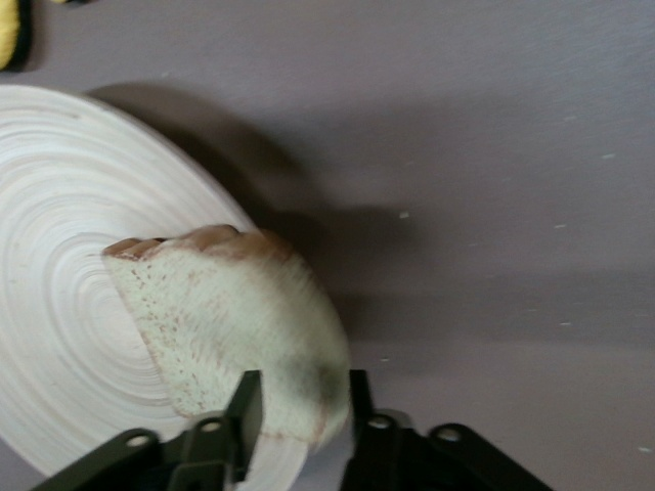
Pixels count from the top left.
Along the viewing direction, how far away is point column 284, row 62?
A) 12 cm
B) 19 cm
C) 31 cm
B) 19 cm

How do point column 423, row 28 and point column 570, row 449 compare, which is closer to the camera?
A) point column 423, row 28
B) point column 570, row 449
A) point column 423, row 28

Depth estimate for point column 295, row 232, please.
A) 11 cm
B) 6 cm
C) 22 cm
C) 22 cm

